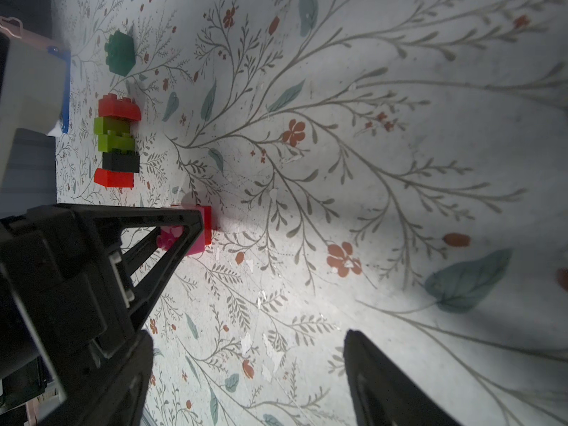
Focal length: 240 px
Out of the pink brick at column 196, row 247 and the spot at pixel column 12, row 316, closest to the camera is the spot at pixel column 12, row 316.
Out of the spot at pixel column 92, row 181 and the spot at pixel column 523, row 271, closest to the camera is the spot at pixel column 523, row 271.
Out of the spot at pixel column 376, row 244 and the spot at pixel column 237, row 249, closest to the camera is the spot at pixel column 376, row 244.
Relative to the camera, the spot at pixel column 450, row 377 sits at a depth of 4.6 inches.
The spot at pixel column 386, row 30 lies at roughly 4.8 inches from the camera.
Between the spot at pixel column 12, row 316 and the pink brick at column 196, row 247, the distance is 4.1 inches.
